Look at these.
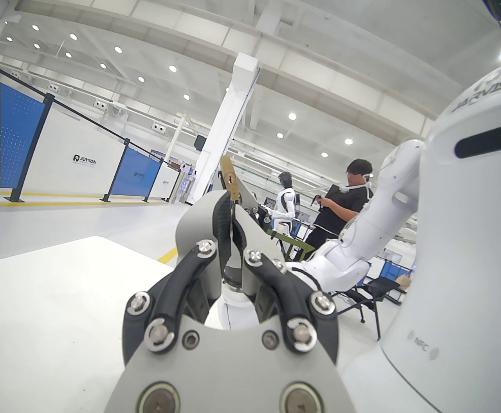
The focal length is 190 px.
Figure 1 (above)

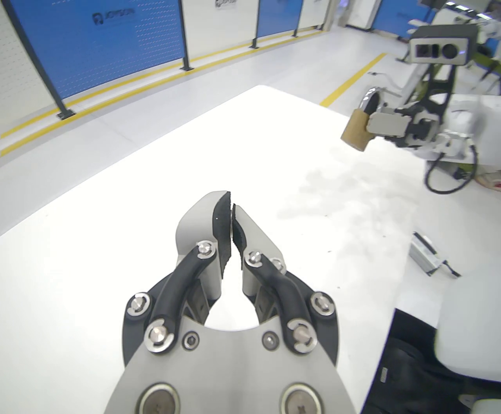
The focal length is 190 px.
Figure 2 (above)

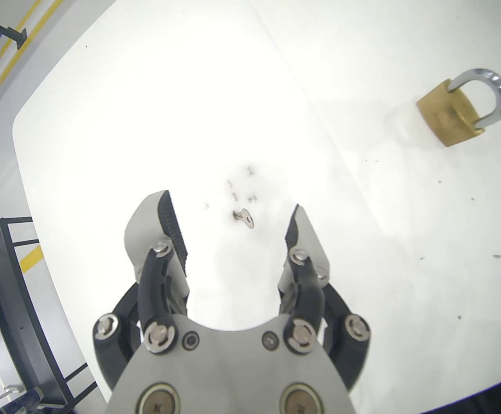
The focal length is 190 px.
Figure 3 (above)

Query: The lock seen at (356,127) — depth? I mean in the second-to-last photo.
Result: ~0.22 m.
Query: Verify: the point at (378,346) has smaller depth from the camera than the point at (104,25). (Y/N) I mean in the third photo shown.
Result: Y.
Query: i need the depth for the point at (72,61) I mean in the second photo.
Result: ~1.40 m.
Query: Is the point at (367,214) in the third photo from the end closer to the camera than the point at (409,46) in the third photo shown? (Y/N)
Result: N.
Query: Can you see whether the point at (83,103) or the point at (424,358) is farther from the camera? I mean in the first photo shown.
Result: The point at (83,103).
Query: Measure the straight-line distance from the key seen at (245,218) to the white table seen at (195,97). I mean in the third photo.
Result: ~0.14 m.
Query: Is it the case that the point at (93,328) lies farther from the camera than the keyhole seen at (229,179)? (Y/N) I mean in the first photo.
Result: Y.
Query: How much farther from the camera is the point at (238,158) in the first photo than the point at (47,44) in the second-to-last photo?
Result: 4.96 m.
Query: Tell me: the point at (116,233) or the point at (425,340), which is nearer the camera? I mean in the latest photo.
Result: The point at (425,340).
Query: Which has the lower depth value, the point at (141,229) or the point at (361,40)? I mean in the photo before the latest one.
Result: The point at (141,229).
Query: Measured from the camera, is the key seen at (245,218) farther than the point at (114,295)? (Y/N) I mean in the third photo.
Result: N.
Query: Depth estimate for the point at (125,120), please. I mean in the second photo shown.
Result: ~1.55 m.
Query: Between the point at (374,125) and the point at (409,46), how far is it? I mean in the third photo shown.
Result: ~0.08 m.
